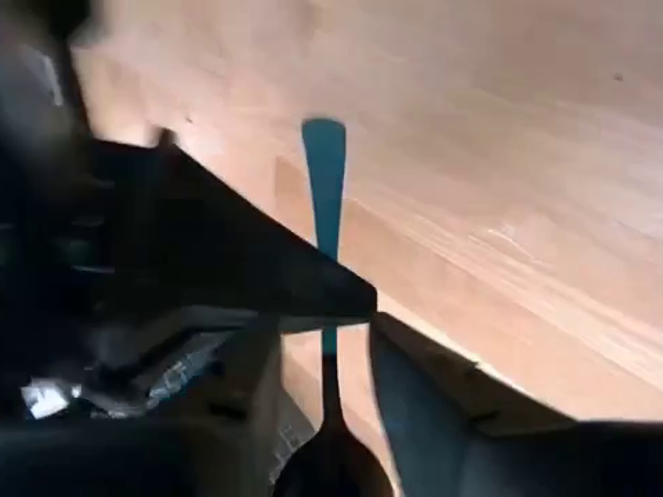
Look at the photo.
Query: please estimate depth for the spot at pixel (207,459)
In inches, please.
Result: Depth: 1.7in.
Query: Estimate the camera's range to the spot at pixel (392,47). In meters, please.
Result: Roughly 0.193m.
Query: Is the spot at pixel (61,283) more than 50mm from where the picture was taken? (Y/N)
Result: Y.
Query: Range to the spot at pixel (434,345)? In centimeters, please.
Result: I'd estimate 8.6cm.
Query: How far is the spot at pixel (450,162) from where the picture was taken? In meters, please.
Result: Roughly 0.201m from the viewpoint.
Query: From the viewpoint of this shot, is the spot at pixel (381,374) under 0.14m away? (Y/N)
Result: Y.
